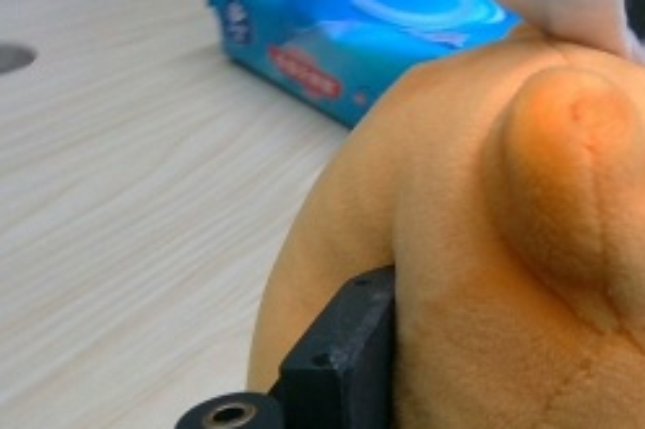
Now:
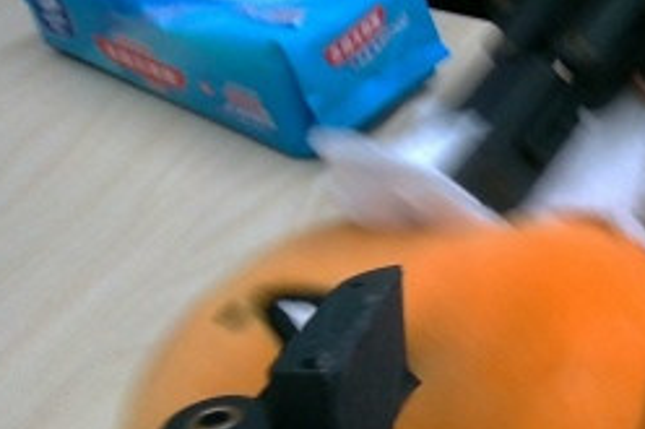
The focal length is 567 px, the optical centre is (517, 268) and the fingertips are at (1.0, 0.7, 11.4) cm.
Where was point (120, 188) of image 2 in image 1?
[265, 183]
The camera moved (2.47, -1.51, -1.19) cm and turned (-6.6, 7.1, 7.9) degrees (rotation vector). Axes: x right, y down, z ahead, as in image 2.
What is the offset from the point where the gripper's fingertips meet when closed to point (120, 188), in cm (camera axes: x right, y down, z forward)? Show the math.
In image 1: (265, 183)
Lens distortion: small
Corrected for the turn = (265, 183) rotated by (6.6, -7.1, -7.9) degrees = (154, 151)
Shift in y = 151 - 188 = -37 px
Pixels from centre = 151 - 268 = -117 px
Depth = (focal length * move down - pixels from centre * move ahead) / shift = (567 * (-1.51) - (-117) * (-1.19)) / (-37) = (-856.17 - 139.23) / (-37) = -995.4 / (-37) = 26.9 cm
Right of the camera ≈ -19.0 cm
Down from the camera ≈ -3.8 cm
Offset = (right, down, depth) - fingertips = (-19.0, -3.8, 26.9) - (1.0, 0.7, 11.4) = (-20.0, -4.5, 15.5) cm
Between the fingers? no
